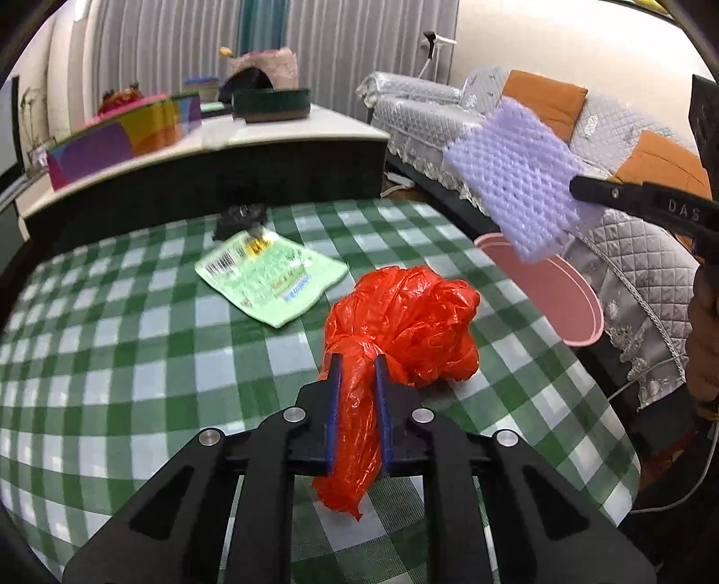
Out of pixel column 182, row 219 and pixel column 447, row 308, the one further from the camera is pixel column 182, row 219.
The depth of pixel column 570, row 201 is 5.8 inches.
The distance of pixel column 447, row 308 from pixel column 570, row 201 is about 5.1 inches.
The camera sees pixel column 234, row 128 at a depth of 12.8 inches.
